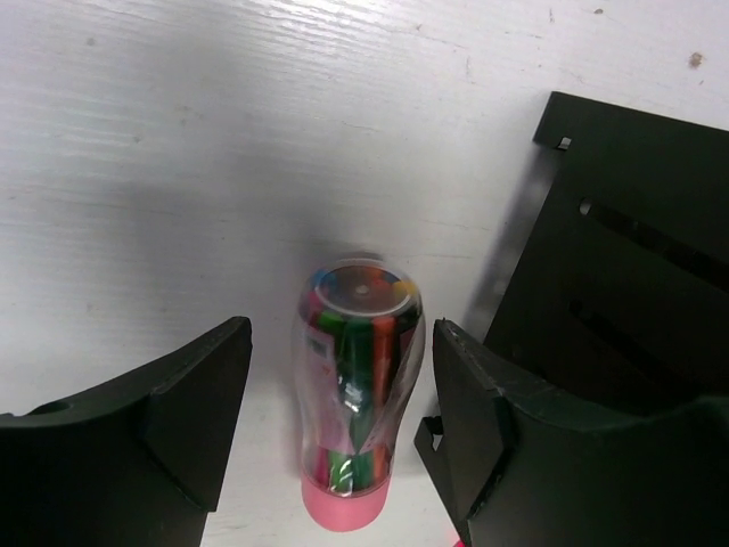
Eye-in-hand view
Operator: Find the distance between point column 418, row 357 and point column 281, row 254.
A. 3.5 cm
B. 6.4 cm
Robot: B
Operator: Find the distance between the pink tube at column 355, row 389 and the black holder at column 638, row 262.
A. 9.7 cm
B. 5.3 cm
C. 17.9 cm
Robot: A
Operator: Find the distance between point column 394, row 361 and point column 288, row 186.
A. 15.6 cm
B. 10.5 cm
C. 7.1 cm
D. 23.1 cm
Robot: C
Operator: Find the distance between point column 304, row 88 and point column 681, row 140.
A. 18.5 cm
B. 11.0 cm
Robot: B
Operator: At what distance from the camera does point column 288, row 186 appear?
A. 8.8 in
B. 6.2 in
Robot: B
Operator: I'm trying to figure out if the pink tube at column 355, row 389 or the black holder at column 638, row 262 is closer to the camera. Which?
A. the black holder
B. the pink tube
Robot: A
